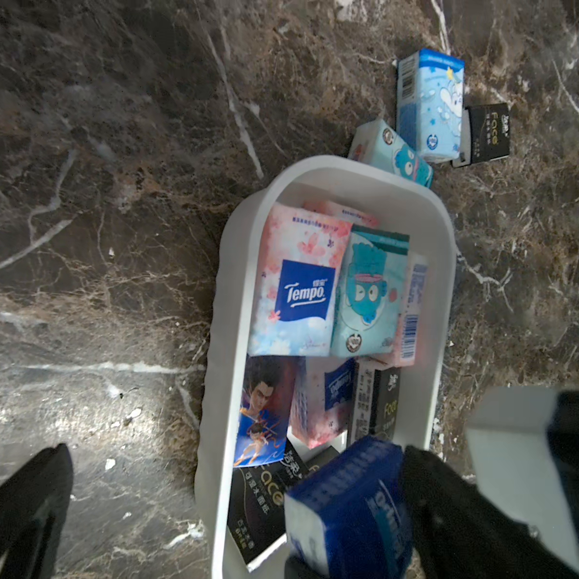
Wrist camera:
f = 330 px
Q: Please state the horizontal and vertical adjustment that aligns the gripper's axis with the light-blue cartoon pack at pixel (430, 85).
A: Right 14.4 centimeters; up 10.1 centimeters
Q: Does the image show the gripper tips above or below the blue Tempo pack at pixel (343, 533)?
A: Above
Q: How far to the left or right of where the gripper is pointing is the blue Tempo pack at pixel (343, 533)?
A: Right 3.5 centimeters
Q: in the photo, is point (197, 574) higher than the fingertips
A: No
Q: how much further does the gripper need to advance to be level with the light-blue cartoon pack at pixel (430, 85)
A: 22.4 centimeters
